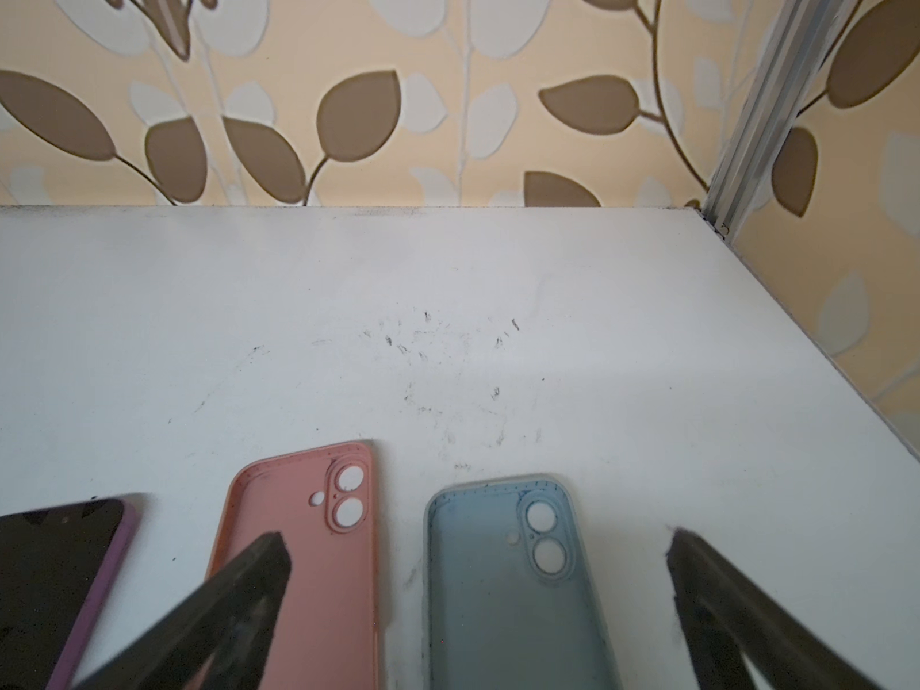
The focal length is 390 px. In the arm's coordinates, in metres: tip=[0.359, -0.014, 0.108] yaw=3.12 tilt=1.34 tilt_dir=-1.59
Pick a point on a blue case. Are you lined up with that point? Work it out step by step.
Blue case: at (507, 597)
Going straight down, the gripper lands at: (473, 667)
Error right in the picture ≈ 0.014 m
Error up in the picture ≈ 0.024 m
Picture right, in the arm's axes = (cos(yaw), sin(yaw)) = (cos(3.12), sin(3.12)) = (-1.000, 0.022)
Picture up, in the arm's axes = (-sin(yaw), cos(yaw)) = (-0.022, -1.000)
Move = error right × picture right + error up × picture up = 0.014 × (-1.000, 0.022) + 0.024 × (-0.022, -1.000) = (-0.015, -0.024) m
New position = tip + move = (0.359, -0.014) + (-0.015, -0.024) = (0.344, -0.038) m
Length of the move = √((-0.015)² + (-0.024)²) = 0.028 m
Lined up (within 0.02 m)? 0.028 ≥ 0.02, so no
